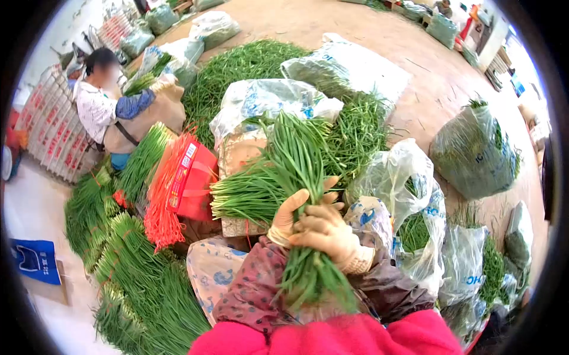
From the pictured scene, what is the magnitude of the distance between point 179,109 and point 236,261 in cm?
103.4

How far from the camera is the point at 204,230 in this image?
945mm

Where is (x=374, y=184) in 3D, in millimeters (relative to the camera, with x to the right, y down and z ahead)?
(385, 22, 666)

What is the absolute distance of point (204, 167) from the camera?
25.56 inches

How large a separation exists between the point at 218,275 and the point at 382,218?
47.6 centimetres

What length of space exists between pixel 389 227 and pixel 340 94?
0.68 meters

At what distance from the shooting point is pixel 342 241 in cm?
28.8

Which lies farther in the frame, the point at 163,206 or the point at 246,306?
the point at 163,206

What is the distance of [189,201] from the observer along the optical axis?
0.62m

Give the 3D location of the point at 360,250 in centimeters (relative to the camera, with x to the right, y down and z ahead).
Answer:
(15.1, 13.2, 29.7)

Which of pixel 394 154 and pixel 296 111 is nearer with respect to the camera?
pixel 394 154

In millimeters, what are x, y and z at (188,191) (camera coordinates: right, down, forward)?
(-333, 43, 606)

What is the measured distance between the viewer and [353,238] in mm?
300

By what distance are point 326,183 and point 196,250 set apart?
41.8 centimetres

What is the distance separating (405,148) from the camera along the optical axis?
0.58 meters

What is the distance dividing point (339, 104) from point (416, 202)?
51.8cm

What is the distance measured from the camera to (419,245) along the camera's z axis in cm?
62.2

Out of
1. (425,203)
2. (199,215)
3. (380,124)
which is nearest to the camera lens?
(425,203)

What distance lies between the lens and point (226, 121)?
0.75 meters

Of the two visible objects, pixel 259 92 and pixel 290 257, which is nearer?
pixel 290 257

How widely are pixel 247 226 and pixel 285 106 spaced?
0.55 metres

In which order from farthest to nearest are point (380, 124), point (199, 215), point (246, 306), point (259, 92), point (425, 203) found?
point (259, 92), point (380, 124), point (199, 215), point (425, 203), point (246, 306)

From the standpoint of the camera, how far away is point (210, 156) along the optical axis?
2.370ft
